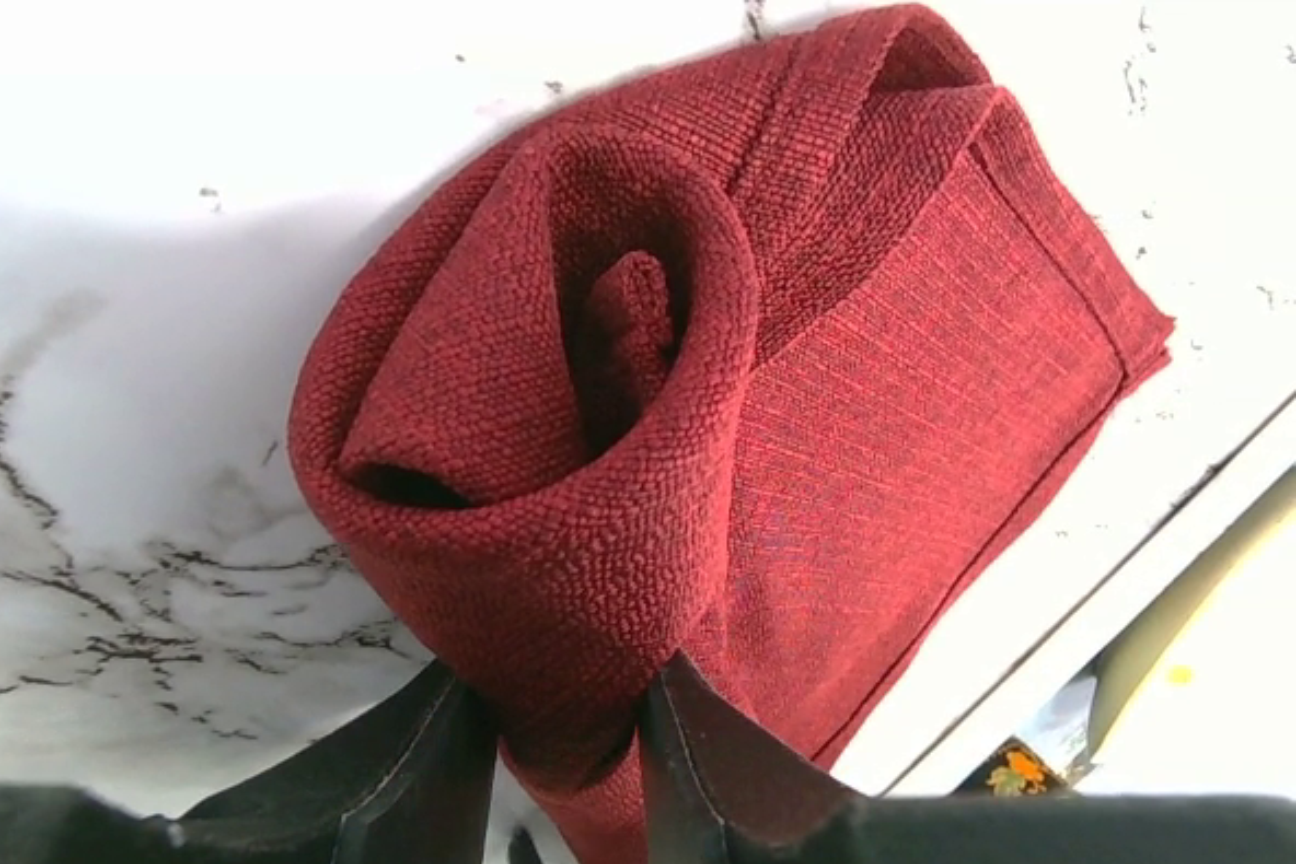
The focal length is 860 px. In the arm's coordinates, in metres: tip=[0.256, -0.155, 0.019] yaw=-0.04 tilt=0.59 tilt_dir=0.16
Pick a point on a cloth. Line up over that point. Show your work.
Cloth: at (738, 355)
Where the gripper would land: (564, 643)
Gap right in the image ≈ 0.018 m
Gap up in the image ≈ 0.061 m
Image right, in the arm's axes = (cos(yaw), sin(yaw)) = (cos(-0.04), sin(-0.04)) = (0.999, -0.040)
Image up, in the arm's axes = (-sin(yaw), cos(yaw)) = (0.040, 0.999)
Move = gap right × image right + gap up × image up = 0.018 × (0.999, -0.040) + 0.061 × (0.040, 0.999) = (0.020, 0.060) m
Target = tip + move = (0.256, -0.155) + (0.020, 0.060) = (0.276, -0.095) m
Distance to move = √(0.020² + 0.060²) = 0.063 m
Lined up to begin with (within 0.02 m)? 0.063 ≥ 0.02, so no
